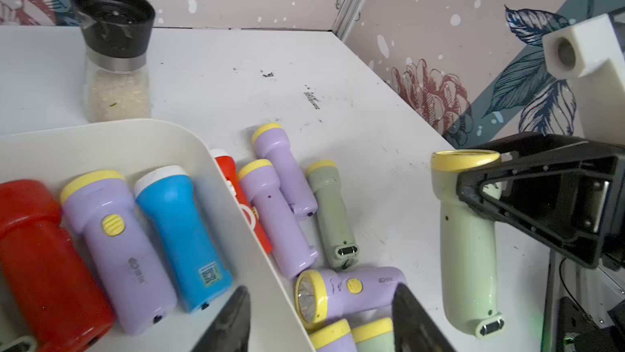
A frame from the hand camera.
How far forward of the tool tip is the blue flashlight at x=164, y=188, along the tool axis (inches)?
5.3 inches.
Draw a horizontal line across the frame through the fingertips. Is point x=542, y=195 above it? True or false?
True.
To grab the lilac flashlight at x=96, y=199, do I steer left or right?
Left.
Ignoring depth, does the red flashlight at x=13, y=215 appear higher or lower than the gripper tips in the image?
Higher.
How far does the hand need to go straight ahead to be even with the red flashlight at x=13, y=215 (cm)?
8.2 centimeters.
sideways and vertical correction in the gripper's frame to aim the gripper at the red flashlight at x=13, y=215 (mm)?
Left by 210 millimeters / down by 39 millimeters.
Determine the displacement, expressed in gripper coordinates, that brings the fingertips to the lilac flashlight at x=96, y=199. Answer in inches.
Left by 6.9 inches / down by 1.8 inches / forward by 4.2 inches.
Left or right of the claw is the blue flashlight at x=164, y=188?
Left.
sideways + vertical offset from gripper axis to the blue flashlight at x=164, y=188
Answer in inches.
Left by 5.4 inches / down by 2.2 inches.
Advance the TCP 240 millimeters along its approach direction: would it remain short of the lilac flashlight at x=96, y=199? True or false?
False.
